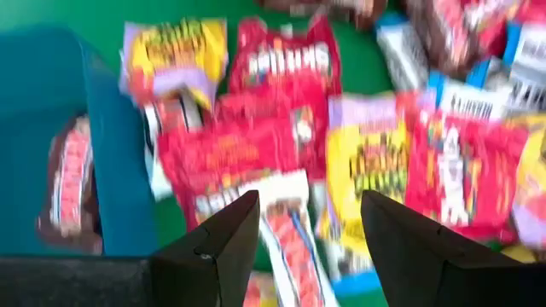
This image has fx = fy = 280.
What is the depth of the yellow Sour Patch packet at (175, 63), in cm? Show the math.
Real span ~ 6.4 cm
Endpoints: (123, 61), (225, 65)
Span in the image = sqrt((225 - 123)**2 + (65 - 61)**2) = 102 px
Distance from the camera = focal length * real span / span in the image = 280 * 6.4 / 102 = 17.6 cm
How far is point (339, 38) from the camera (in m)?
0.204
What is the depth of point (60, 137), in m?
0.171
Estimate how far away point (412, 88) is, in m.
0.182
